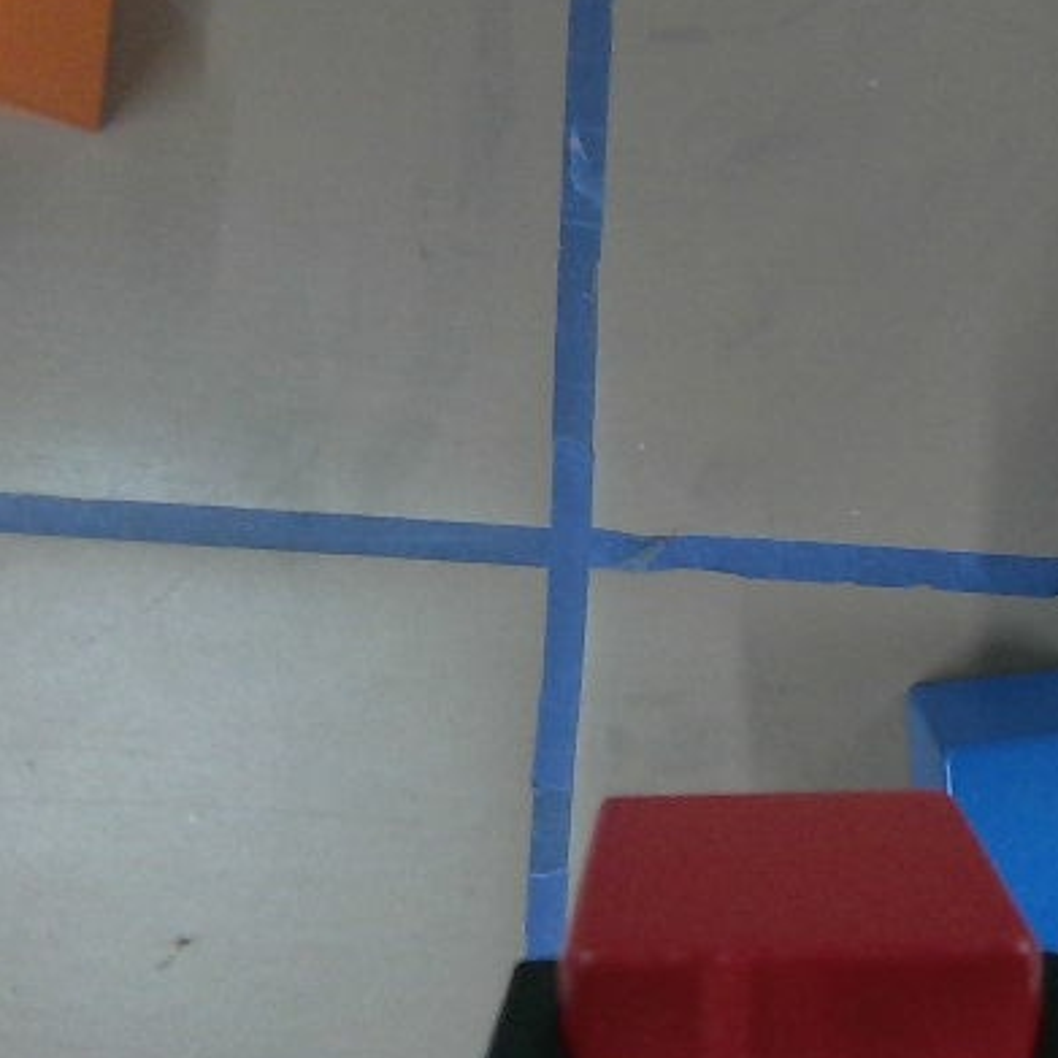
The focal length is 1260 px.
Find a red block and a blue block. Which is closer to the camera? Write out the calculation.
Red block: at (805, 975), depth ≈ 12.8 cm
Blue block: at (1056, 761), depth ≈ 26.2 cm
Compare the depths: 12.8 < 26.2
Closer to the camera: red block
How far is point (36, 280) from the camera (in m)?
0.295
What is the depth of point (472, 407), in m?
0.300
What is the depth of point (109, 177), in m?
0.291
